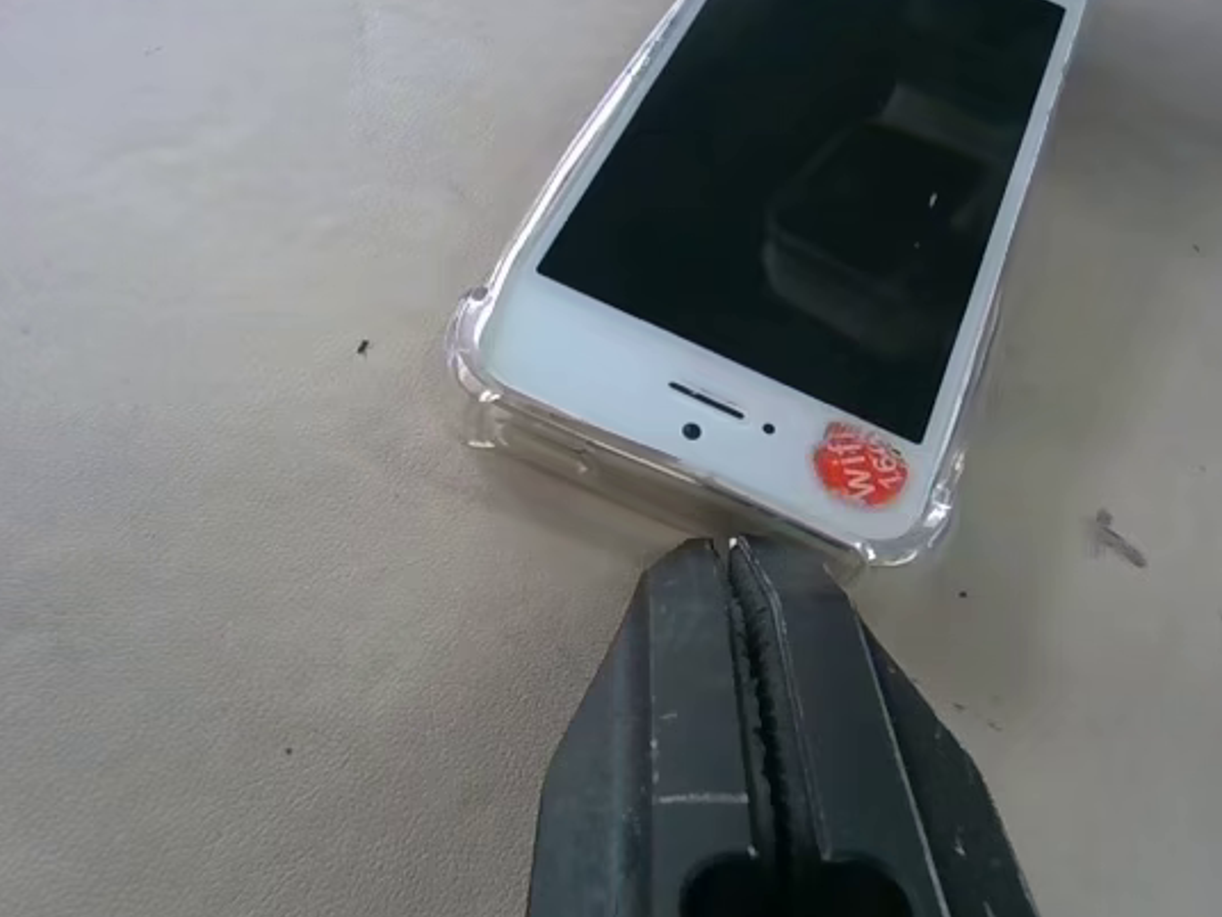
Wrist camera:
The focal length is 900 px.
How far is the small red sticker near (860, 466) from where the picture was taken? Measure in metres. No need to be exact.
~0.10 metres

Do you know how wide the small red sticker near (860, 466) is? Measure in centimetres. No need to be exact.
~1 centimetre

